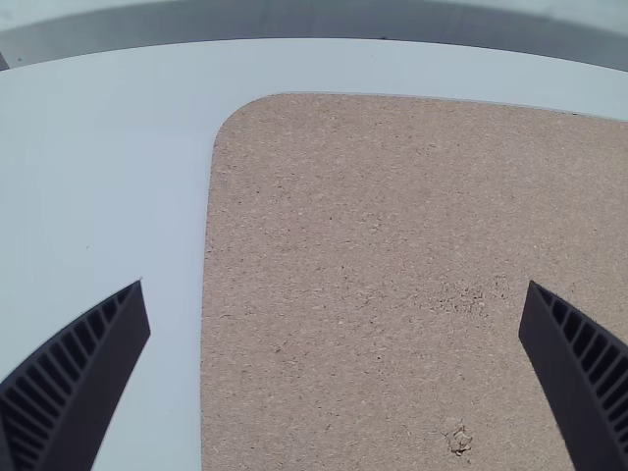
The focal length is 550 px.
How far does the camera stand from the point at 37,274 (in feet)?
0.82

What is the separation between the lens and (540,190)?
0.933 feet

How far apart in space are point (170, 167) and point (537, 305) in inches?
8.34

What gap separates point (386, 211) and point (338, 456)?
0.12 m

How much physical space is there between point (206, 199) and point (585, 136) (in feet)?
0.75

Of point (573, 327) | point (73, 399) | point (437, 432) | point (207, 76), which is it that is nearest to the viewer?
point (73, 399)

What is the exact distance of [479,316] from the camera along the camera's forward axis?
0.843 feet

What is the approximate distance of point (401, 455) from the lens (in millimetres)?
231

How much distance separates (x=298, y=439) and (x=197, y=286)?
3.44 inches

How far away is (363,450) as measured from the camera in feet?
0.76

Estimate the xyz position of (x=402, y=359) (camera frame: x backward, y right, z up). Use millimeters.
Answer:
(-247, 30, -53)

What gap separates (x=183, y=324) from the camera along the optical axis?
0.25 metres

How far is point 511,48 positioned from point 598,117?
39.9 cm

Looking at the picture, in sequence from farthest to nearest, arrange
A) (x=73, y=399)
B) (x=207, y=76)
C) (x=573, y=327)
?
(x=207, y=76)
(x=573, y=327)
(x=73, y=399)

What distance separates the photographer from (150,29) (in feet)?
2.03

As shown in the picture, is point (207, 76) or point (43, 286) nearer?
point (43, 286)

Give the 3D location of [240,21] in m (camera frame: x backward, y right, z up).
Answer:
(-0.622, -0.123, 0.283)

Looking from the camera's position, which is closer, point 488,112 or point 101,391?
point 101,391

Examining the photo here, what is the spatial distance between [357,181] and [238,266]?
7.5cm

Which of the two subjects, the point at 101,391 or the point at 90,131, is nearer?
the point at 101,391

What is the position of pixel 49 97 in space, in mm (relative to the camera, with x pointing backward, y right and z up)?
(-286, -184, 94)

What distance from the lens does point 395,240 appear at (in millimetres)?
267

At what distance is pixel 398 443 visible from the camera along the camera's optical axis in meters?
0.23
